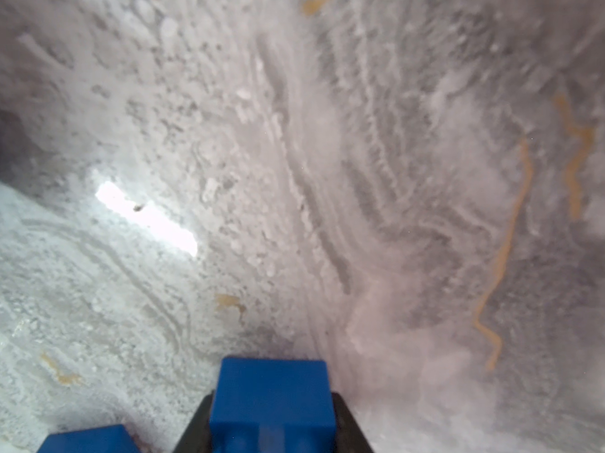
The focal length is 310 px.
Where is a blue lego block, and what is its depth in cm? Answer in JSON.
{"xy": [272, 416], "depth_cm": 7.8}
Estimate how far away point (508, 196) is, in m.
0.069
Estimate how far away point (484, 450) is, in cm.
10.7
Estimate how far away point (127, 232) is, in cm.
7.7
